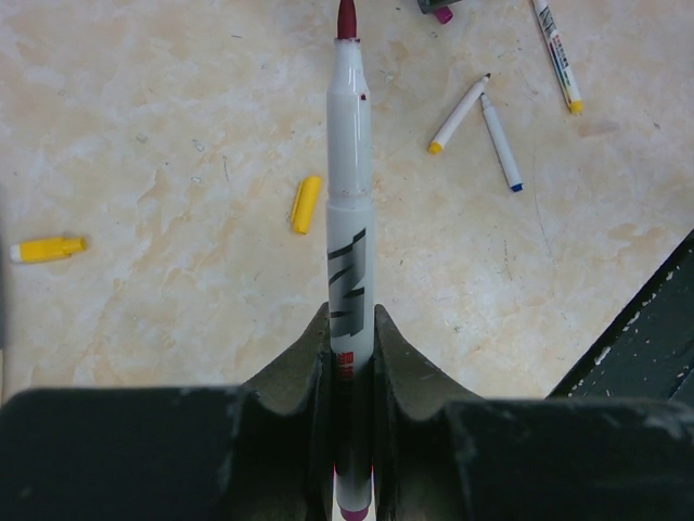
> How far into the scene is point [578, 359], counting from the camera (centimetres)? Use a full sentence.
Point [578, 359] has a depth from the camera of 33.0cm.
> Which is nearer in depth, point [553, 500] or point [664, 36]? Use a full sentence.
Between point [553, 500] and point [664, 36], the lens is nearest to point [553, 500].
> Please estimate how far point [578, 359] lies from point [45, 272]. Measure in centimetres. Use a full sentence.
The straight-line distance between point [578, 359] and point [45, 272] is 38.9cm.
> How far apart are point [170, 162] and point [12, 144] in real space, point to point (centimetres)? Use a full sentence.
A straight line from point [170, 162] to point [12, 144] would be 10.2cm long.
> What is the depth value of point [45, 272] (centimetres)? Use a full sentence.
From the lens, point [45, 272] is about 27.3cm away.
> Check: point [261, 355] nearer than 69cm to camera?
Yep.
